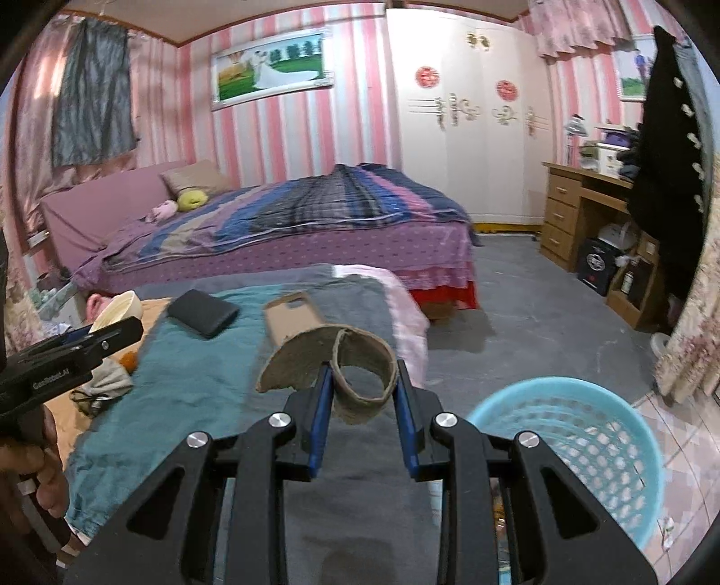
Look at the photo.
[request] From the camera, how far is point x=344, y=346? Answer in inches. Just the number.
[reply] 5.4
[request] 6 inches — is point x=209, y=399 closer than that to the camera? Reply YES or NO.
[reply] NO
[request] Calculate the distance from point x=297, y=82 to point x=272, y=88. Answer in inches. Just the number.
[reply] 10.1
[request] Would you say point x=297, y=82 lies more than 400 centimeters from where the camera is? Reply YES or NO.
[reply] NO
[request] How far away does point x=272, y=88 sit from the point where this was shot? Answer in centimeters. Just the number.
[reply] 212.8
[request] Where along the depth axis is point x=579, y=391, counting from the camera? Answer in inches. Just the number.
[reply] 9.1
